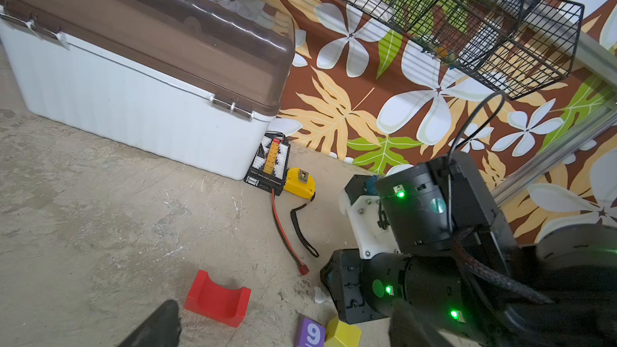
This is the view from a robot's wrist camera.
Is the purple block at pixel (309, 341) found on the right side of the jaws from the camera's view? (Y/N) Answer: Y
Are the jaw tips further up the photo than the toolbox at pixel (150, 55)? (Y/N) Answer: N
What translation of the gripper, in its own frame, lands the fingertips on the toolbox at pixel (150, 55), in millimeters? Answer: left by 150 mm, up by 79 mm and forward by 247 mm
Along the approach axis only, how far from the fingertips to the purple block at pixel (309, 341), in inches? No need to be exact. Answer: approximately 4 in
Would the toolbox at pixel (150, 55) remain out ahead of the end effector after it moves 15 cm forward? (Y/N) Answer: Y
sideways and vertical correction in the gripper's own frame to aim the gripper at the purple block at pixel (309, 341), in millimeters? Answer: right by 29 mm and down by 185 mm
